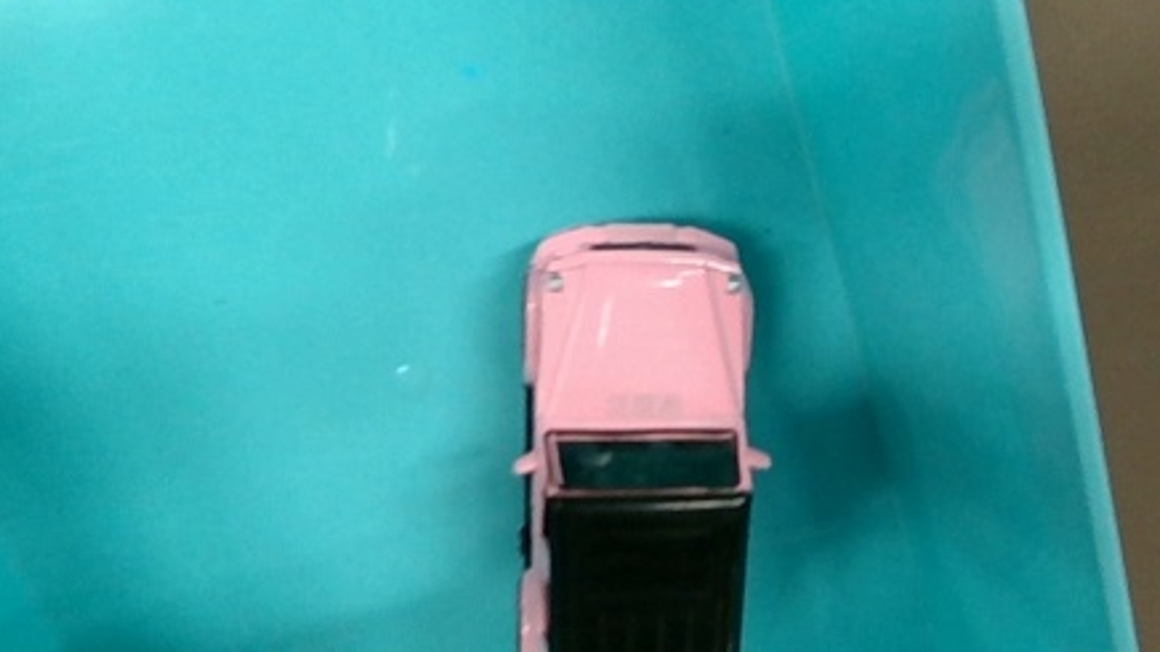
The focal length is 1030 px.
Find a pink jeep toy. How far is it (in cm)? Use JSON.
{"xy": [637, 464], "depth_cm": 22.3}
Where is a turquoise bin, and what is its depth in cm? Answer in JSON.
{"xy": [211, 41], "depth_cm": 22.4}
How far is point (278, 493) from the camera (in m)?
0.255
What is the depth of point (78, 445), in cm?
24.6
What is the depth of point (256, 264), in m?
0.239
